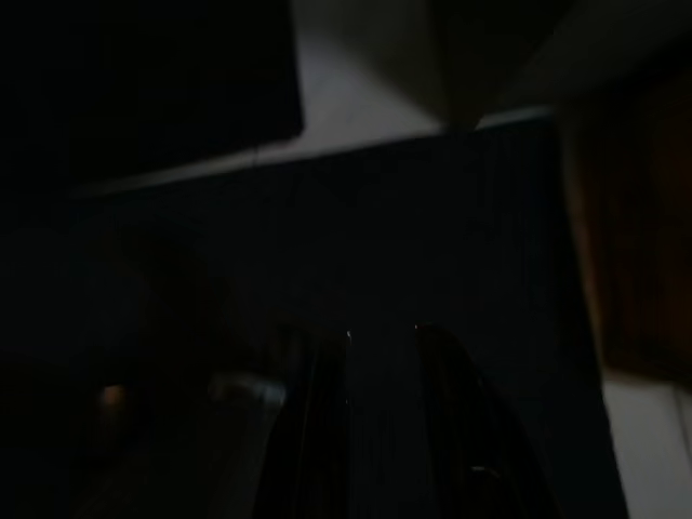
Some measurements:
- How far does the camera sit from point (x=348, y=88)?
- 53.1 centimetres
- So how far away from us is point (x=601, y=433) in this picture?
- 52.6 centimetres
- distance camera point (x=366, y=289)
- 53.8 centimetres
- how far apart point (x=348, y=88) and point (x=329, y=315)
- 27.6 centimetres
